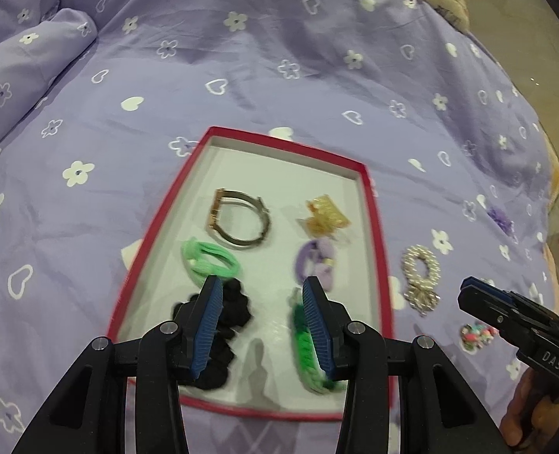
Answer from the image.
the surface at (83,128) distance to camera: 24 cm.
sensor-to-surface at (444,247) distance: 29 cm.
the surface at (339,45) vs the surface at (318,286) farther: The surface at (339,45).
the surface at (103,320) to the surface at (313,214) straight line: 22 cm.
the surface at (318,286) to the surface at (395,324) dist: 15 cm.
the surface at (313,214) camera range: 24 cm.
